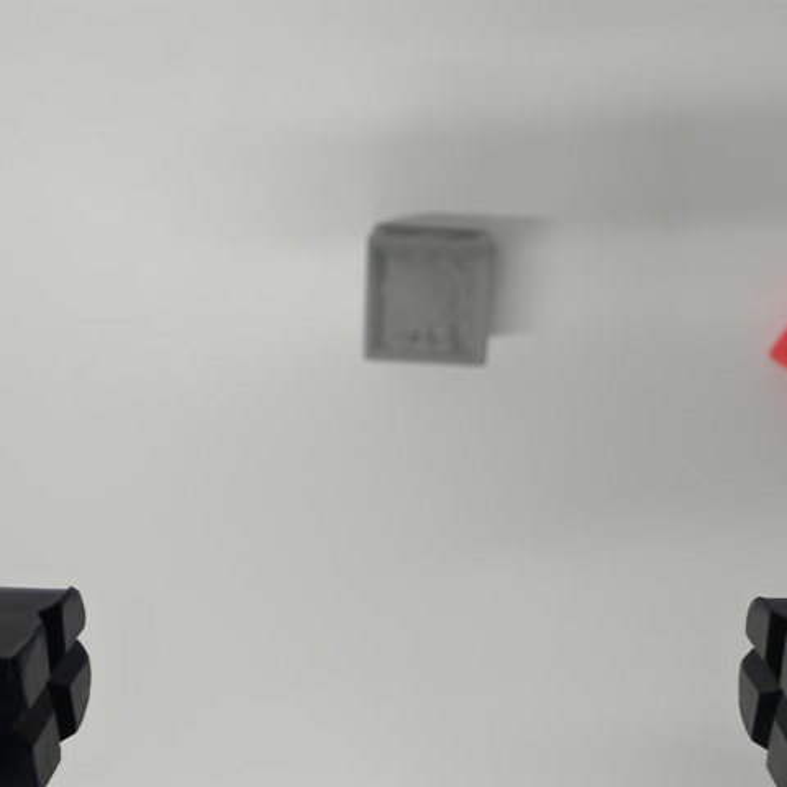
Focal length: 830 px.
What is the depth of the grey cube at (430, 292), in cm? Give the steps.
Physical size ~ 5.3 cm
Opposite edges: (368, 289), (491, 296)
Size in pixels = sqrt((491 - 368)**2 + (296 - 289)**2) = 123 px
Depth = focal length * physical size / size in pixels = 830 * 5.3 / 123 = 35.8 cm
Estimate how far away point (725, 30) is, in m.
0.373
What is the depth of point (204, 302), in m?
0.411
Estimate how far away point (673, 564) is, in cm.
45.0
